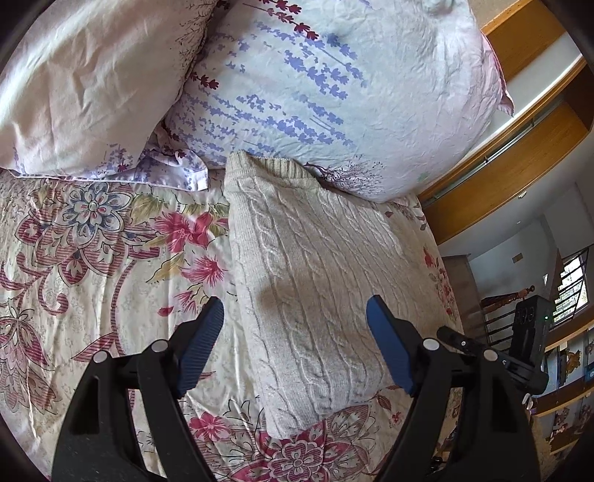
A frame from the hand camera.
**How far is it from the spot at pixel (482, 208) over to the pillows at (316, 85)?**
152.7 centimetres

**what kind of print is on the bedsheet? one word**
Floral

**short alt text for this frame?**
Gripper above folded knitwear on bed

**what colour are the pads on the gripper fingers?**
The finger pads are dark blue.

